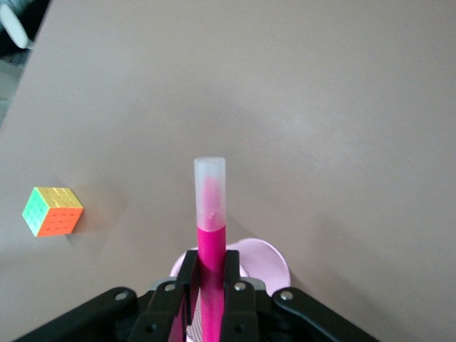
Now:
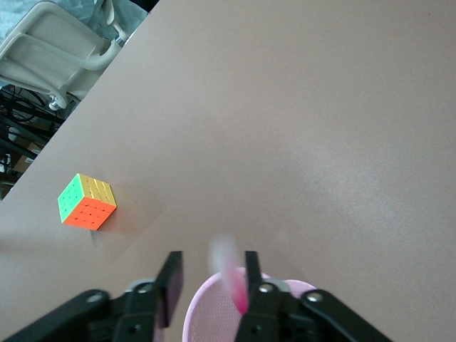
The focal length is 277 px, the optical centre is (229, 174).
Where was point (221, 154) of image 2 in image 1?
[167, 141]
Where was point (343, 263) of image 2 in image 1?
[281, 215]
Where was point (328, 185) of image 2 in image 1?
[260, 155]
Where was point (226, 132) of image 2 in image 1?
[166, 120]
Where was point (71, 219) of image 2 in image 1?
[44, 231]
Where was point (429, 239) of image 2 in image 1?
[337, 184]
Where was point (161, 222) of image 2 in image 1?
[129, 213]
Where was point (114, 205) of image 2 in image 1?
[81, 207]
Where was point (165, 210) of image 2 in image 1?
[130, 202]
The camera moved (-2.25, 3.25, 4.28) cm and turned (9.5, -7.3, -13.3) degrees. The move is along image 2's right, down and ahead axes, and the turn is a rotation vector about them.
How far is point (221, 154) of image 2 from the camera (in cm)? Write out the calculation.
Match in image 1: (167, 141)
Lens distortion: small
Corrected for the turn = (167, 141) rotated by (-9.5, 7.3, 13.3) degrees = (207, 178)
Shift in y = 178 - 154 = 24 px
Pixels from centre = 178 - 174 = 4 px
Depth = (focal length * move down - pixels from centre * move ahead) / shift = (277 * 3.25 - 4 * 4.28) / 24 = (900.25 - 17.12) / 24 = 883.13 / 24 = 36.8 cm
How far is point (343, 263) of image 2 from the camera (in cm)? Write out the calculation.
Match in image 1: (281, 215)
Lens distortion: small
Corrected for the turn = (281, 215) rotated by (-9.5, 7.3, 13.3) degrees = (304, 282)
Shift in x = 304 - 343 = -39 px
Pixels from centre = 304 - 229 = 75 px
Depth = (focal length * move right - pixels from centre * move ahead) / shift = (277 * (-2.25) - 75 * 4.28) / (-39) = (-623.25 - 321) / (-39) = -944.25 / (-39) = 24.2 cm
